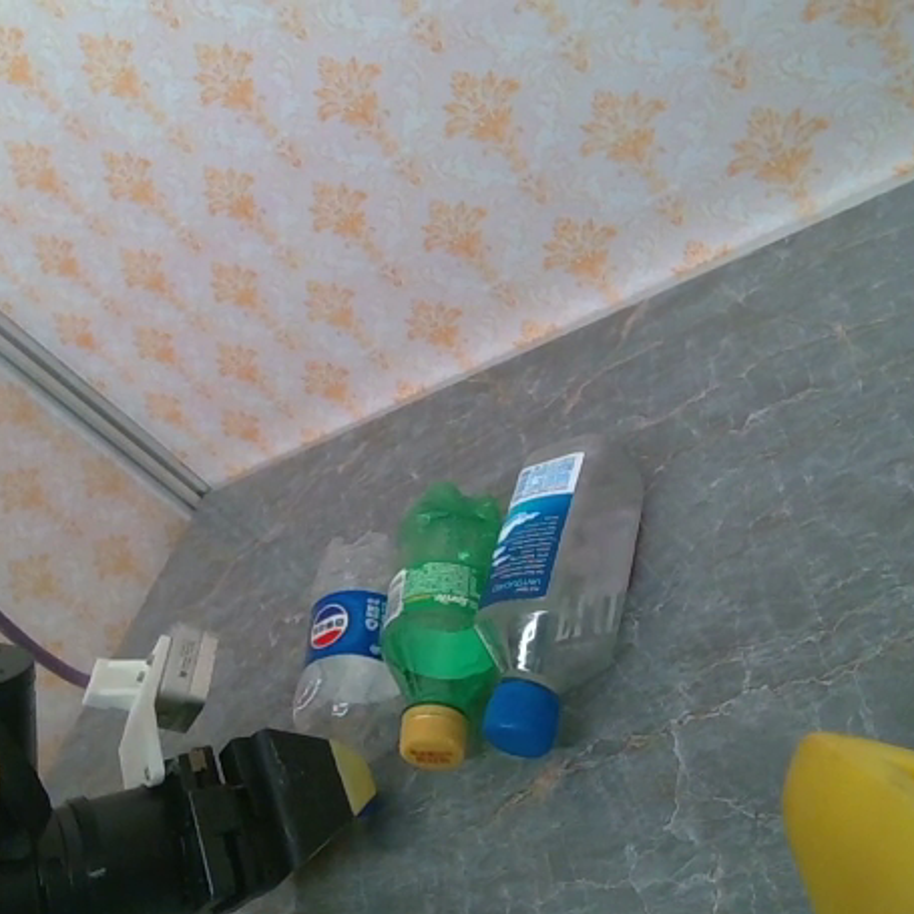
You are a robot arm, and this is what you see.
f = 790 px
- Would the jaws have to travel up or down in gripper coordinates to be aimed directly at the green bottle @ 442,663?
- Move the gripper down.
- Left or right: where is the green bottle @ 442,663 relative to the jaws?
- Right for the green bottle @ 442,663.
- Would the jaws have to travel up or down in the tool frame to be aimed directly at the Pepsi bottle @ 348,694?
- It's down.
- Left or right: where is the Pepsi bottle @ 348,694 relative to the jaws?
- Left for the Pepsi bottle @ 348,694.
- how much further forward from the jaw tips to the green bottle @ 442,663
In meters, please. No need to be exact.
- 0.23 m ahead.
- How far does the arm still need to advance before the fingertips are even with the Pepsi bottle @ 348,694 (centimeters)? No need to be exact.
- Approximately 24 cm.
